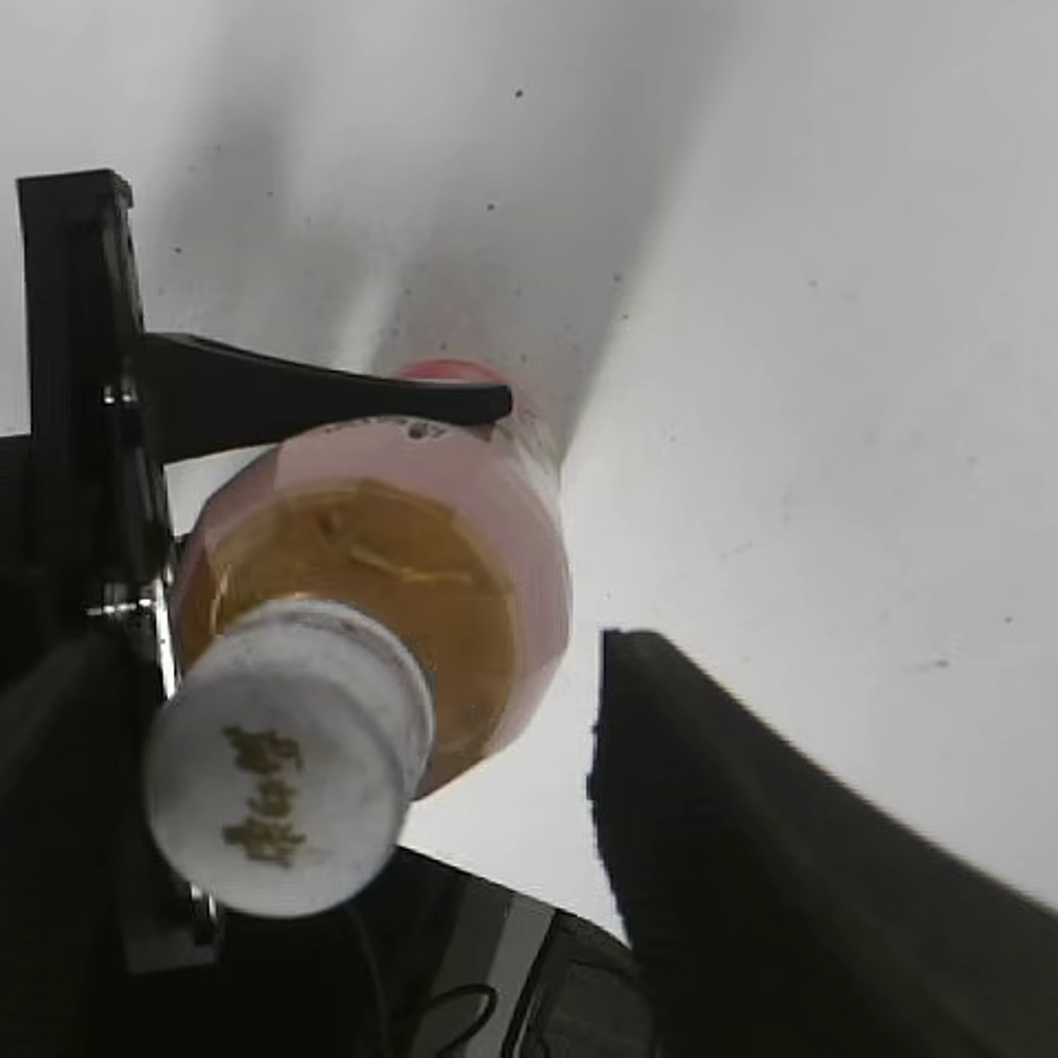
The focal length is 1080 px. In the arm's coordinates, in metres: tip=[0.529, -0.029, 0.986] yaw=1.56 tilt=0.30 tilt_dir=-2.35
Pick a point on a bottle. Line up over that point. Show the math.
Bottle: at (386, 574)
Where the gripper would land: (360, 715)
Offset right in the image ≈ -0.001 m
Offset up in the image ≈ 0.009 m
Image right, in the arm's axes = (cos(yaw), sin(yaw)) = (cos(1.56), sin(1.56)) = (0.011, 1.000)
Image up, in the arm's axes = (-sin(yaw), cos(yaw)) = (-1.000, 0.011)
Move = offset right · image right + offset up · image up = -0.001 · (0.011, 1.000) + 0.009 · (-1.000, 0.011) = (-0.009, -0.001) m
Goal = tip + move = (0.529, -0.029) + (-0.009, -0.001) = (0.520, -0.030) m
Length of the move = √((-0.009)² + (-0.001)²) = 0.009 m
Already lined up (within 0.02 m)? 0.009 < 0.02, so yes
